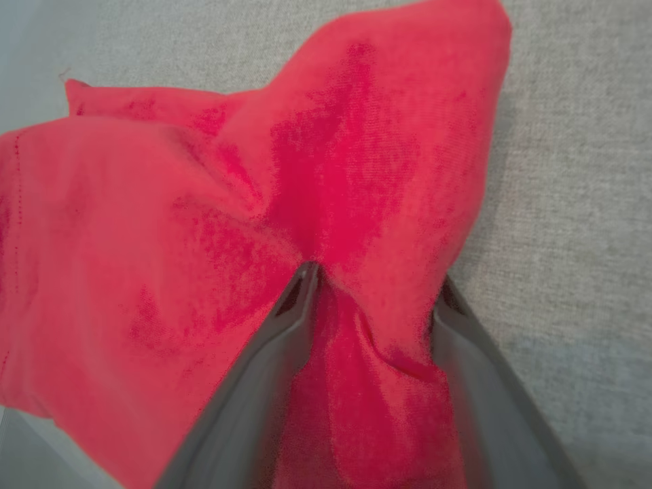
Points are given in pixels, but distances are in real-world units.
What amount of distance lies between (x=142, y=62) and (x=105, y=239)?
0.141m

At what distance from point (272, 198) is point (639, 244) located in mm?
100

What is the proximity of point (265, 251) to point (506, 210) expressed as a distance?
7.5cm

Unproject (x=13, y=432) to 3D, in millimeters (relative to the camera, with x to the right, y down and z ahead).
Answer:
(-219, 133, 243)

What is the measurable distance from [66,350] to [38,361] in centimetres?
1.8

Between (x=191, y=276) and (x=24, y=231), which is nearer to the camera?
(x=191, y=276)

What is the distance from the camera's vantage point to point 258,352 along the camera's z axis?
0.243 ft

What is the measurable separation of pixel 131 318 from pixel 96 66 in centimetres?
22.0

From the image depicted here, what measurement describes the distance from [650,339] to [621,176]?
1.71 inches

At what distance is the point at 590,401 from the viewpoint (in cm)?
7.8

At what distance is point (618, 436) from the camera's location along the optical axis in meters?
0.074

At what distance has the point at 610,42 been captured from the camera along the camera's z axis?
0.298 feet

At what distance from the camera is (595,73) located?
0.298 ft

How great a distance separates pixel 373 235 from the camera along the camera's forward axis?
9.2 centimetres

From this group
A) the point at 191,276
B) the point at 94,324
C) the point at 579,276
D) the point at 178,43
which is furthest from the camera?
the point at 178,43

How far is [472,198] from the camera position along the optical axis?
83mm

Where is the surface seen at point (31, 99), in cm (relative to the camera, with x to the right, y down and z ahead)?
(-26.0, -12.8, 30.7)

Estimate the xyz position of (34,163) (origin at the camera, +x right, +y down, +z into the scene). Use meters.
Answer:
(-0.127, -0.036, 0.154)

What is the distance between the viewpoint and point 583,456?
0.077 m

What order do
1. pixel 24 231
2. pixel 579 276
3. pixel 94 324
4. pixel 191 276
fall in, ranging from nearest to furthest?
pixel 579 276 → pixel 191 276 → pixel 94 324 → pixel 24 231

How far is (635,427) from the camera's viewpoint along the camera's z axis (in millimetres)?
73

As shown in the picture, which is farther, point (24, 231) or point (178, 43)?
point (178, 43)

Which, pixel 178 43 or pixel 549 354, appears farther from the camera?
pixel 178 43
